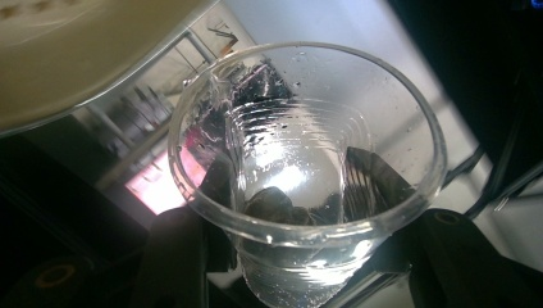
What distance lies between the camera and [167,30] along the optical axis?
0.128m

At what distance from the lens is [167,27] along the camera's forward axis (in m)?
0.128

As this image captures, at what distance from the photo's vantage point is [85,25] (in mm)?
116

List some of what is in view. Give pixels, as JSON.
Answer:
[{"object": "cup", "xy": [301, 167]}]

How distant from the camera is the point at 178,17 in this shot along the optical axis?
0.131 meters

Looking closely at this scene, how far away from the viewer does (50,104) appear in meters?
0.106
